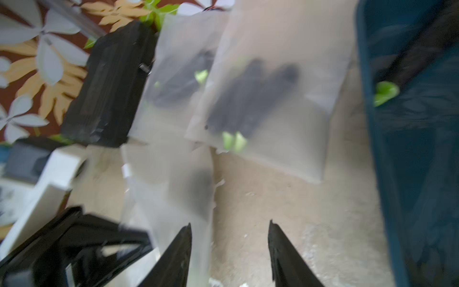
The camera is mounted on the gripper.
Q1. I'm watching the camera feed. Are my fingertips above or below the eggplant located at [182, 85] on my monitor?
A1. below

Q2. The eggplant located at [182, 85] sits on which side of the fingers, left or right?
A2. left

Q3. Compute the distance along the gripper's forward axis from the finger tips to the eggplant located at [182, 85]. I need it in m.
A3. 0.322 metres

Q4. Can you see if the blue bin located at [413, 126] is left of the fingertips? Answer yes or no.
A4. no

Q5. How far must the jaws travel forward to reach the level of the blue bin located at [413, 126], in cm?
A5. 12.2 centimetres

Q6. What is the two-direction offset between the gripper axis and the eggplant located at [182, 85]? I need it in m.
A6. left 0.108 metres / up 0.033 metres

